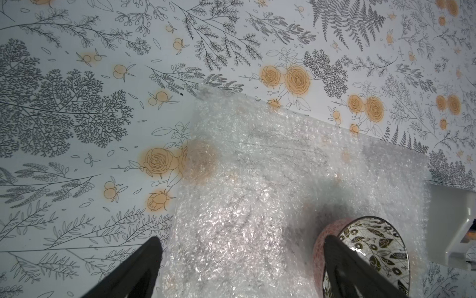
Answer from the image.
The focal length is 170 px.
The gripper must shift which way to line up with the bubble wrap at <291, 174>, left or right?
Right
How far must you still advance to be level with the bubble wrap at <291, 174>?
12 cm
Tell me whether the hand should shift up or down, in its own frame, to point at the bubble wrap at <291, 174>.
Down
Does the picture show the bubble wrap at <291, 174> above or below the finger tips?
Above
